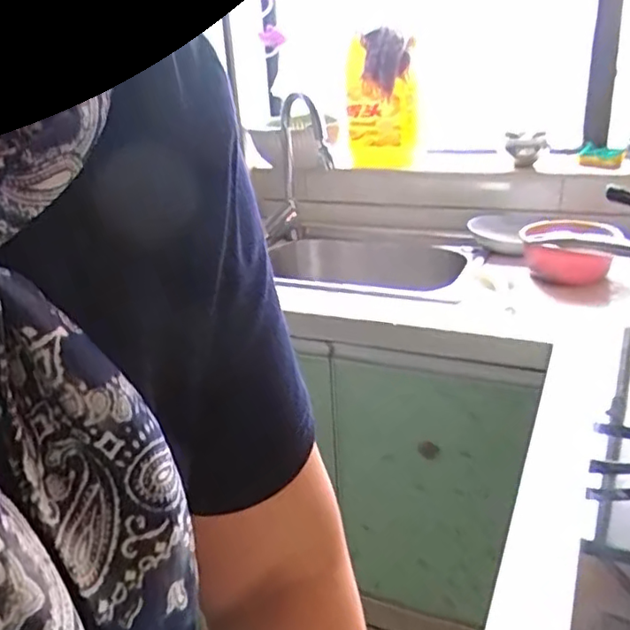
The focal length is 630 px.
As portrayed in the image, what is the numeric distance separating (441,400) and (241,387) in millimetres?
850

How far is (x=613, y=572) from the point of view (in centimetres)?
201.4

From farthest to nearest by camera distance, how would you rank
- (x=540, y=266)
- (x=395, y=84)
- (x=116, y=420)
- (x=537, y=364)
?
(x=395, y=84) > (x=540, y=266) > (x=537, y=364) > (x=116, y=420)

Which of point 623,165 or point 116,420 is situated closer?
point 116,420

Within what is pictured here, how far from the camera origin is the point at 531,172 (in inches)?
63.52

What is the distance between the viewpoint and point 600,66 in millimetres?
1594

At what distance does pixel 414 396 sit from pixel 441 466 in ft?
0.547

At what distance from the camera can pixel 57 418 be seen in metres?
0.163

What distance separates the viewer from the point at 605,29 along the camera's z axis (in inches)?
62.53

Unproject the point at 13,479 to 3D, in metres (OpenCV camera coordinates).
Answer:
(-0.069, 0.038, 0.144)

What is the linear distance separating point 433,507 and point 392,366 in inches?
11.86

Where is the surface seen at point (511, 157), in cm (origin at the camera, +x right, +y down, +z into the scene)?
(46.3, -36.9, 147.3)

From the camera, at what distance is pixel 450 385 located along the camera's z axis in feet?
3.412

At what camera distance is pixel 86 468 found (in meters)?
0.165

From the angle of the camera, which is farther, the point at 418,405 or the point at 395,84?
the point at 395,84

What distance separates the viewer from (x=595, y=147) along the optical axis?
5.196 feet

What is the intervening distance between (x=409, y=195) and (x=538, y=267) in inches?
28.20

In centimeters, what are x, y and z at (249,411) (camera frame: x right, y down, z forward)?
(-2.7, 4.0, 25.6)

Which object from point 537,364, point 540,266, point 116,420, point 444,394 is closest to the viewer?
point 116,420

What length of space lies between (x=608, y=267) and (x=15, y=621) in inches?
46.69

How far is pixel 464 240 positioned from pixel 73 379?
1.335 metres

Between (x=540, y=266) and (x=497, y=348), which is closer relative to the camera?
(x=497, y=348)

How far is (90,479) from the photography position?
0.543 ft
